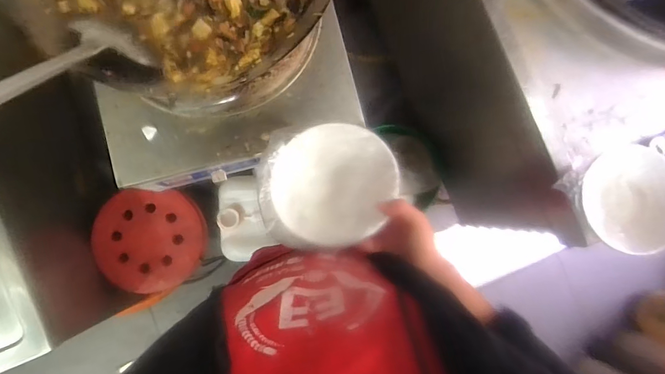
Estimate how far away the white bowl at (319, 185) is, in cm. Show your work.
Edge pixels: (256, 179), (400, 179)
True span ≈ 19.3 cm
Span in pixels = 400 - 256 = 144 px
Focal length ≈ 380 px
Depth = focal length * true span / span in pixels = 380 * 19.3 / 144 = 50.9 cm
